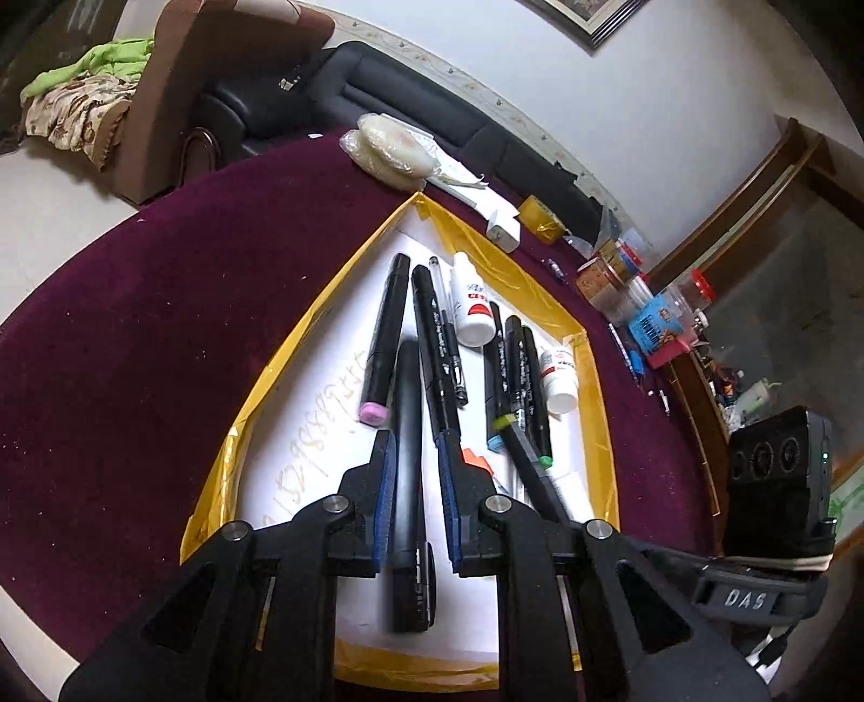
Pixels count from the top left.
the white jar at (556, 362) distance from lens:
0.273 m.
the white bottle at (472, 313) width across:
0.028 m.
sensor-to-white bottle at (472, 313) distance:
0.237 m.
